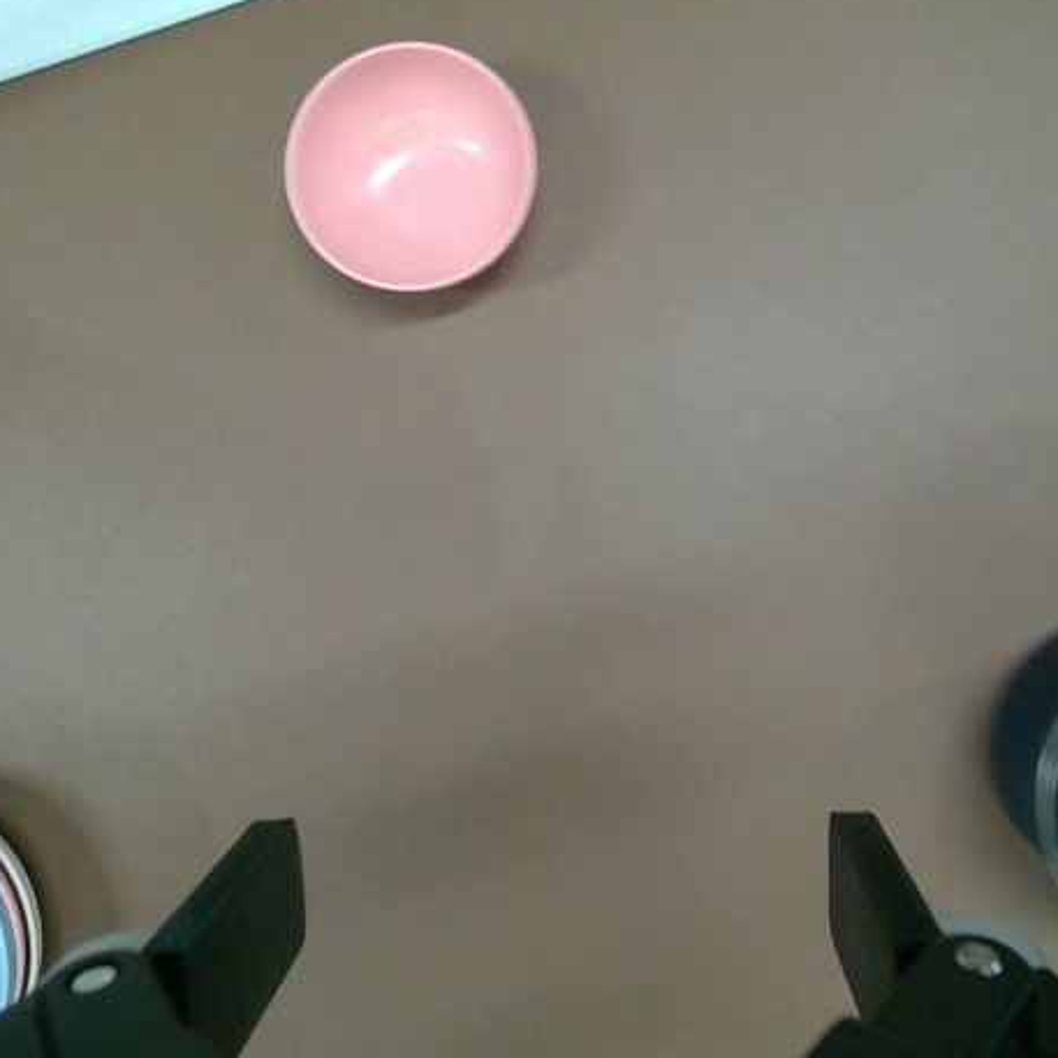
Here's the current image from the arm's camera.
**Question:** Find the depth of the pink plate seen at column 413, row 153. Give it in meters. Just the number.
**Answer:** 0.524

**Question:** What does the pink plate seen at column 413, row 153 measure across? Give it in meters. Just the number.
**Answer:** 0.139

